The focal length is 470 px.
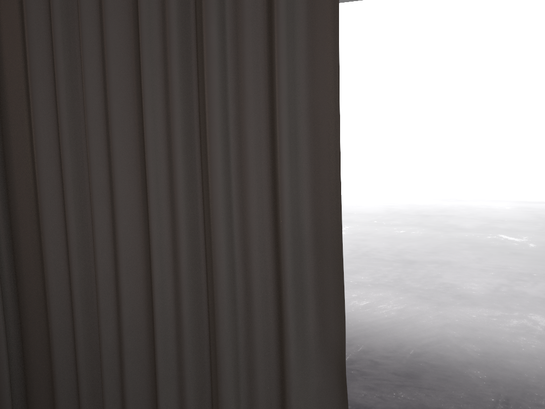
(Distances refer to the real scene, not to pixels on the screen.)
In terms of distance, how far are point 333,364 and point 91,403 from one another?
0.48m

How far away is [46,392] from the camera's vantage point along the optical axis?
2.93ft

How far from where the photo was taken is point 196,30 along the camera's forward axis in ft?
2.28

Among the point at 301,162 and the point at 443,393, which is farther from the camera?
the point at 443,393

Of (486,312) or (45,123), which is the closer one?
(45,123)

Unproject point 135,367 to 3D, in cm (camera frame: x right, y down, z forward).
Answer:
(-23, 31, 79)

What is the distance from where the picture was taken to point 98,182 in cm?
77

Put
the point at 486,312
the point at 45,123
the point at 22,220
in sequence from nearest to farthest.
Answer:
the point at 45,123 < the point at 22,220 < the point at 486,312

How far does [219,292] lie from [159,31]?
0.41 m

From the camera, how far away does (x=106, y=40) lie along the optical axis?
0.74 metres

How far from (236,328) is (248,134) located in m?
0.30

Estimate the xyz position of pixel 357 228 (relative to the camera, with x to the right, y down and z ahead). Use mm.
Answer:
(895, 501, 4969)

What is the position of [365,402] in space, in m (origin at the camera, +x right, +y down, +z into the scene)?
(0.35, 0.84, 1.79)

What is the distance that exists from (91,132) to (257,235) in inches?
12.6

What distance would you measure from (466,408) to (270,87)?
5.32 ft

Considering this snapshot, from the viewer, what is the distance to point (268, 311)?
0.71m

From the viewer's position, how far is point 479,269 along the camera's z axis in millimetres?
3450

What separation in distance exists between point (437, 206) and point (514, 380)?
14.9 ft

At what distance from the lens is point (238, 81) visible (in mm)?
675

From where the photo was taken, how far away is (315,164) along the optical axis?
64 centimetres

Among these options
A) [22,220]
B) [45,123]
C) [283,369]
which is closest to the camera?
[283,369]

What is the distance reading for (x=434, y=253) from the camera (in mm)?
3934

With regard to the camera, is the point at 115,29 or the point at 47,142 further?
the point at 47,142
